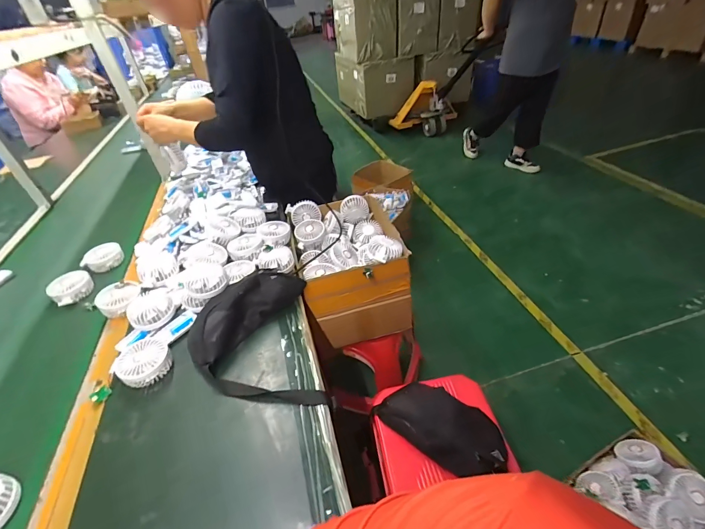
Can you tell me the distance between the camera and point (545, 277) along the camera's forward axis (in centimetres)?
165.8

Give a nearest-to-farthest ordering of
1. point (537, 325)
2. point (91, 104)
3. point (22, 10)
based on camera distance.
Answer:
point (22, 10)
point (537, 325)
point (91, 104)

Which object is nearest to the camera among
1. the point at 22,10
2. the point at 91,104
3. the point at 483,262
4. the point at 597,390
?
the point at 22,10

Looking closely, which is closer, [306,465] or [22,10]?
[306,465]

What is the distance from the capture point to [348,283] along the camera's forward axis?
80.2 centimetres

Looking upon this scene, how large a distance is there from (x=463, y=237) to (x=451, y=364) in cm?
76.3

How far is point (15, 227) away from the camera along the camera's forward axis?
1140 mm

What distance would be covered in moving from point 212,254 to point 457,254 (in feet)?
4.339

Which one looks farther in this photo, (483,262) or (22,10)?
(483,262)

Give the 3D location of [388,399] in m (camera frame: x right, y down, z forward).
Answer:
(0.085, 0.317, 0.794)

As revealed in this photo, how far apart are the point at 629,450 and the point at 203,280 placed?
1094 mm

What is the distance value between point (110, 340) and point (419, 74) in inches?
103.87

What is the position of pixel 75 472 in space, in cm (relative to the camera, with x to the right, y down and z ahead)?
(-41.7, 31.3, 50.7)

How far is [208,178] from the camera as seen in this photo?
109.9cm

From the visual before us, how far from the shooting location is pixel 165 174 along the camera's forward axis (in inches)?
50.50

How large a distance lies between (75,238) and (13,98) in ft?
5.160

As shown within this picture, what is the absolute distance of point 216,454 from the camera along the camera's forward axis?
20.74 inches

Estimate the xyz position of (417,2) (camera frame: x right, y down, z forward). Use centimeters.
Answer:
(42.6, -171.1, 219.8)

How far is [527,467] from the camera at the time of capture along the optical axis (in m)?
1.214

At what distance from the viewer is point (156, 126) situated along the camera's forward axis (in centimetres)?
87.4

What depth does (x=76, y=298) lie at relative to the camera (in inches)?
32.07

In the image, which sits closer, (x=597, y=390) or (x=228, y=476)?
(x=228, y=476)

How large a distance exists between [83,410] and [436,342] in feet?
4.013
